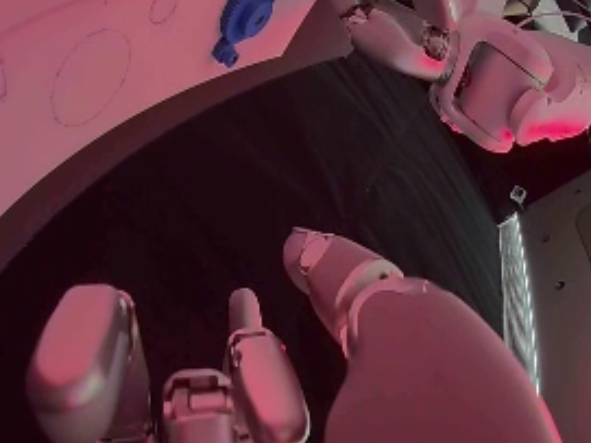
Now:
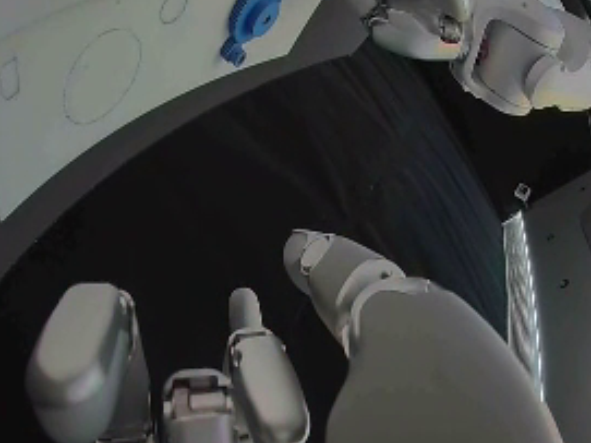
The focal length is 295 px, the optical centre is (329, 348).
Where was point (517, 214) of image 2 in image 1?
[513, 216]
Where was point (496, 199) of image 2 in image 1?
[491, 201]
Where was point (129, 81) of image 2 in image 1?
[119, 83]
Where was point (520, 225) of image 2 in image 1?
[515, 227]
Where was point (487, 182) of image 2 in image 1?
[483, 184]
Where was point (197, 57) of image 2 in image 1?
[188, 58]
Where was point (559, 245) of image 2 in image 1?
[555, 247]
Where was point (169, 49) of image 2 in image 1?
[159, 49]
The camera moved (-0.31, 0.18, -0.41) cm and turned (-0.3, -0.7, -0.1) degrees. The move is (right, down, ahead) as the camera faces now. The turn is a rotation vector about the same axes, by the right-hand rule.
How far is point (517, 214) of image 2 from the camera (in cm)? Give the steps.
Match in image 1: (513, 216)
Lens distortion: too large to triangulate
Estimated depth ≈ 273.8 cm
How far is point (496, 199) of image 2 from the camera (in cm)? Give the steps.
Match in image 1: (491, 201)
Lens distortion: too large to triangulate
Estimated depth ≈ 277.6 cm
